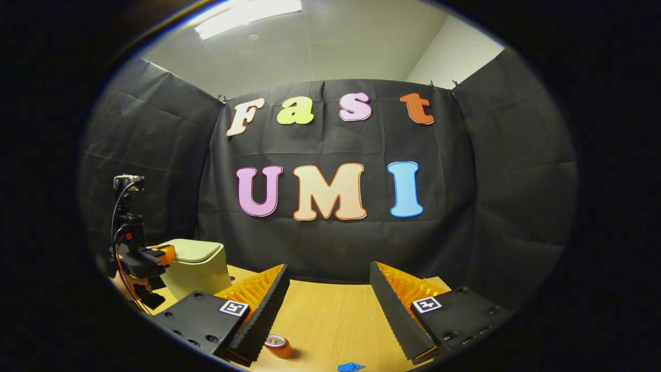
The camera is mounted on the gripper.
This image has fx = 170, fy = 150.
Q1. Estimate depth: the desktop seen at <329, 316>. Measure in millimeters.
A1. 422 mm, roughly.

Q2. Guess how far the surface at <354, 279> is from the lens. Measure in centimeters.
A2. Depth: 72.7 cm.

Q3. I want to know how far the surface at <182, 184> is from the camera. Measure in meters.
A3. About 0.787 m from the camera.

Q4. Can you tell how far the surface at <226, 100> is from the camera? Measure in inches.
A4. Depth: 45.3 in.

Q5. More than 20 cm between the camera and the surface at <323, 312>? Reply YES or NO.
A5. YES

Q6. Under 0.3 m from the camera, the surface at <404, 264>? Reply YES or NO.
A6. NO

